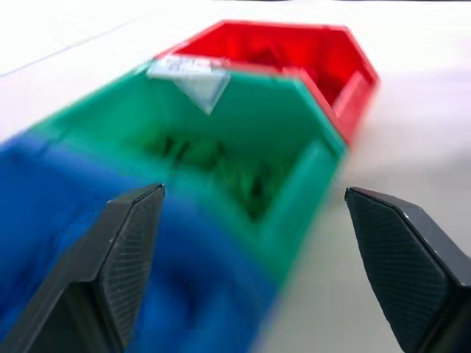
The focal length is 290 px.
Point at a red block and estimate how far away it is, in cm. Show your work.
Position in the image: (322, 55)
Edges: (214, 25), (370, 96)
Apparent span = √((370 − 214)² + (96 − 25)²) = 171 px
Actual span ≈ 18.0 cm
Depth = focal length × actual span ÷ apparent span = 290 × 18.0 ÷ 171 = 30.5 cm
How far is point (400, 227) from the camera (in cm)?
7.1
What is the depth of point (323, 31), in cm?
28.3
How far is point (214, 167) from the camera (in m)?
0.240
